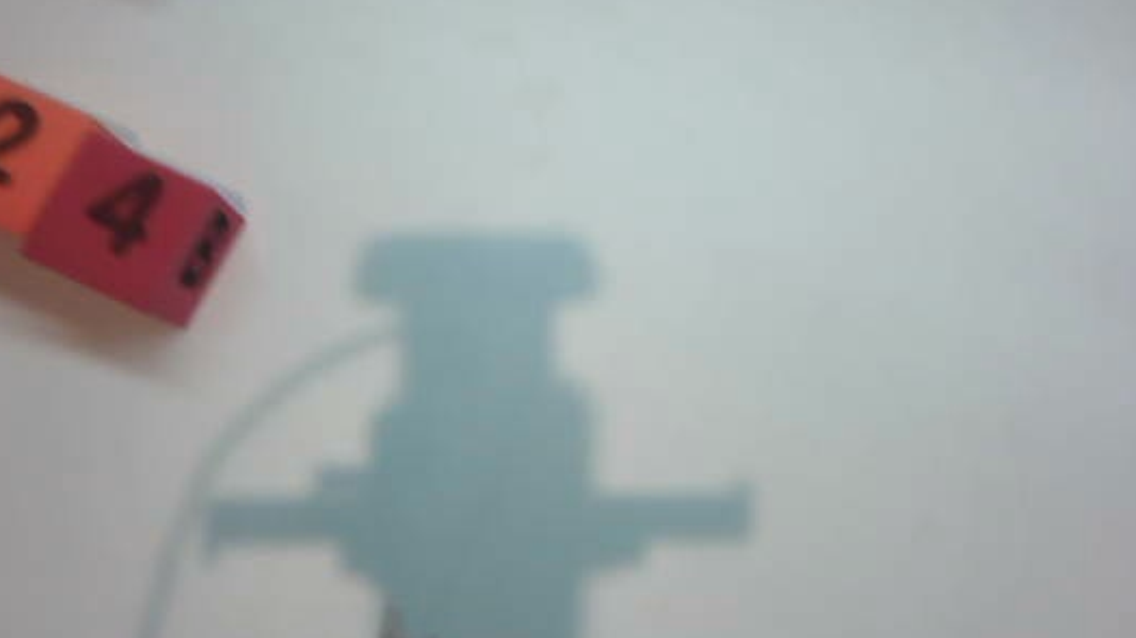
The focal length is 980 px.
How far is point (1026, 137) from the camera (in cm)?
42.1
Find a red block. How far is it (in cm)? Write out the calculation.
Location: (137, 230)
Edge pixels: (104, 290), (167, 167)
Span in pixels = √((167 − 104)² + (290 − 167)²) = 138 px
Physical span ≈ 4.9 cm
Depth = focal length × physical span / span in pixels = 980 × 4.9 / 138 = 34.8 cm
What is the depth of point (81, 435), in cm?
38.6
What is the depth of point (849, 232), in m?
0.411
